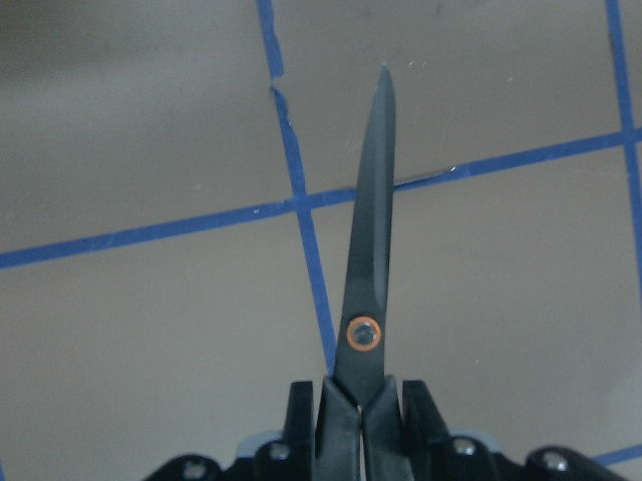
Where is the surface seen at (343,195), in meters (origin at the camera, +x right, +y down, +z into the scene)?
(0.015, -0.032, 0.318)

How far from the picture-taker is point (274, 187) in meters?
0.313

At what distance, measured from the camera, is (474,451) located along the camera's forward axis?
0.364 ft

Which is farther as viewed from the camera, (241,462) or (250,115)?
(250,115)

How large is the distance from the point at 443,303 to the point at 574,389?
0.401 ft

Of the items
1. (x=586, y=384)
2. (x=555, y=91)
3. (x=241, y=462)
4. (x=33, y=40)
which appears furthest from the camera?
(x=586, y=384)

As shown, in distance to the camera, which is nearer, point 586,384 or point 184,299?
point 184,299

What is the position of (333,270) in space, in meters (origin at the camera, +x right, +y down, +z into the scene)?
(0.008, 0.019, 0.322)

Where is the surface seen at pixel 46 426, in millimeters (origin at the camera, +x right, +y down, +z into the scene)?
(-186, 125, 313)

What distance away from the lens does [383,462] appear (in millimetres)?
135

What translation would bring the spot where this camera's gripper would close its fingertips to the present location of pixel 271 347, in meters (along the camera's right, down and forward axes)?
(-0.047, 0.015, 0.162)

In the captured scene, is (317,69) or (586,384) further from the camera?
(586,384)

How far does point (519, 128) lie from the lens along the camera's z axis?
12.79 inches

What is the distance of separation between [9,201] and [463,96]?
1.011 feet

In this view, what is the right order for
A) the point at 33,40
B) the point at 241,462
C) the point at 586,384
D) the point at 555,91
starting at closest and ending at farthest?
the point at 241,462 → the point at 33,40 → the point at 555,91 → the point at 586,384

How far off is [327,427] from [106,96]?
0.847ft

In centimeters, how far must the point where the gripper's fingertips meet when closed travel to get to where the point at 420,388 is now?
2.4

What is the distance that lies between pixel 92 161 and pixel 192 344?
5.37 inches

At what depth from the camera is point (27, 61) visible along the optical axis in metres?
0.292

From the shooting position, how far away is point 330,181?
0.316 meters

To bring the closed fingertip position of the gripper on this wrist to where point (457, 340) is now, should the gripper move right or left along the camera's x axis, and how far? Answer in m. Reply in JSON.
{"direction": "right", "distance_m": 0.085}

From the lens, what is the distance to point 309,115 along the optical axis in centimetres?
31.1

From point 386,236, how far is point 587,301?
0.263 metres

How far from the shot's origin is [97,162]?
0.301 m

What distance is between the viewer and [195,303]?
315mm

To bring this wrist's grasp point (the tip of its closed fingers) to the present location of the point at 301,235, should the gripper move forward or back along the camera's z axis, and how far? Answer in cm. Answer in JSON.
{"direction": "forward", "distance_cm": 15.7}

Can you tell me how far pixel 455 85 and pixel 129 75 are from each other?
216 mm
